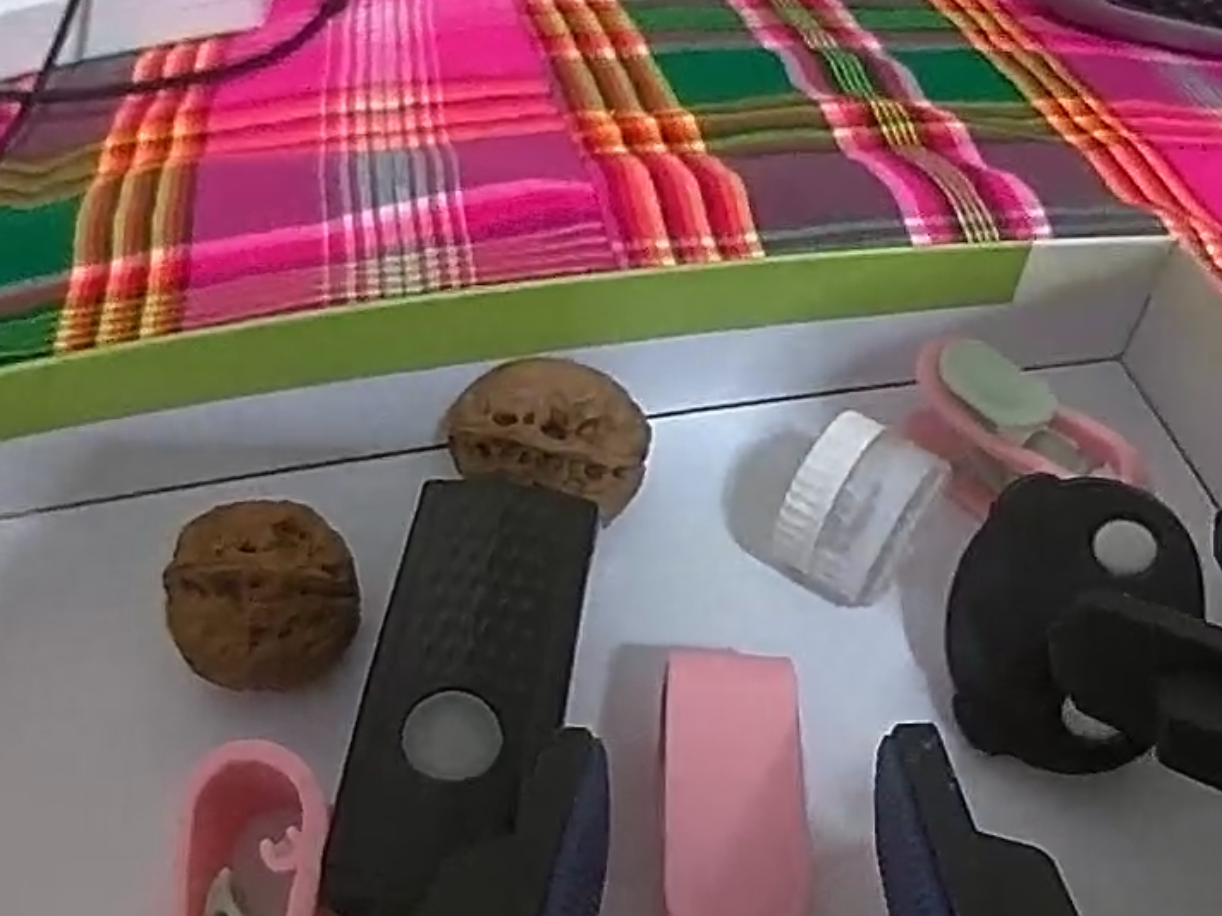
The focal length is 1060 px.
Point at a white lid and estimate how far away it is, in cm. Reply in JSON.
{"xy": [848, 507], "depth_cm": 15.9}
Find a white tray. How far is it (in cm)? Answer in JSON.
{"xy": [1214, 353], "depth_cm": 19.2}
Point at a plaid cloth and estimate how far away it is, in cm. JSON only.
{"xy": [466, 146], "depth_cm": 24.7}
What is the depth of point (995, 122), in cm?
29.0
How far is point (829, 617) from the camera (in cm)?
17.2
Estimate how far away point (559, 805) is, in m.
0.102
